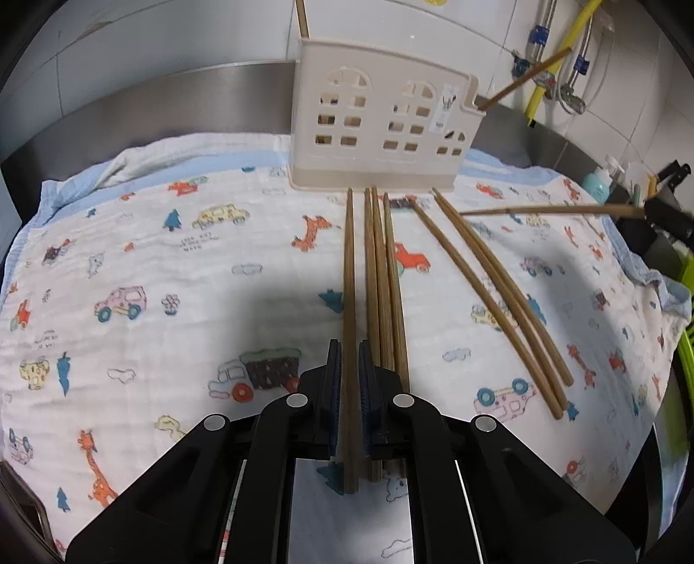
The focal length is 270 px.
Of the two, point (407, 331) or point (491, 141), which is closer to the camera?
point (407, 331)

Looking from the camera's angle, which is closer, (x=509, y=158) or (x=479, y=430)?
(x=479, y=430)

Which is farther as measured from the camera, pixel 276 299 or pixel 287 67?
pixel 287 67

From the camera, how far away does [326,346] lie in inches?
5.89

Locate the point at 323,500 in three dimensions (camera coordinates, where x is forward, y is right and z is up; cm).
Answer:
(9.6, -1.3, -10.6)

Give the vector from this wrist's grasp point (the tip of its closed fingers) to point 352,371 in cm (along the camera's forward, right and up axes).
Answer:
(1.3, 0.2, -1.6)

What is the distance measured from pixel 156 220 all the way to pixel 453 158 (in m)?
0.302

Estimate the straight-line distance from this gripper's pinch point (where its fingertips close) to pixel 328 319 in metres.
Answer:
0.035

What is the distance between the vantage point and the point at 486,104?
7.92 inches

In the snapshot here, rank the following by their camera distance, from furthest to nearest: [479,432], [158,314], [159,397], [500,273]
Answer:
[500,273], [158,314], [159,397], [479,432]

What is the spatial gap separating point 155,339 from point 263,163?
0.214m

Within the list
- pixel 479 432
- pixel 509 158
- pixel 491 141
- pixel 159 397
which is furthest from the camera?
pixel 509 158

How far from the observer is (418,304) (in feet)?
0.591

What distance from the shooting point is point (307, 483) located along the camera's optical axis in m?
0.101

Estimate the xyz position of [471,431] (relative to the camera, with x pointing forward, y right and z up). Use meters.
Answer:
(0.063, 0.035, -0.044)

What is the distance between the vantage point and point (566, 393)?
0.479ft

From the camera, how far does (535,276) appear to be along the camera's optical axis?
0.225 metres

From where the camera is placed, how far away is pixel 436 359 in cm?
15.5

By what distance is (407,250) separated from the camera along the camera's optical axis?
212 mm

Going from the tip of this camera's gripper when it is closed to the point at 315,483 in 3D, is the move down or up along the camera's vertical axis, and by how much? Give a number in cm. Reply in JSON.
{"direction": "down", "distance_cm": 6.4}

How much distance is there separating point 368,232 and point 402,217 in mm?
46

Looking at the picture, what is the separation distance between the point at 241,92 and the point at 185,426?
318 mm

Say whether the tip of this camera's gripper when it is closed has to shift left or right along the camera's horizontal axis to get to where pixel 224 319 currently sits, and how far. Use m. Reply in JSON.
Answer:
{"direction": "left", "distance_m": 0.076}

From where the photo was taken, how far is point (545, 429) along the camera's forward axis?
0.128 metres

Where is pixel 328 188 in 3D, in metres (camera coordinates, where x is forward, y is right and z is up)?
(0.246, -0.021, 0.088)

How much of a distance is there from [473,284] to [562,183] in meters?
0.443

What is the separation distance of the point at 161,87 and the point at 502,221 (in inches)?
16.87
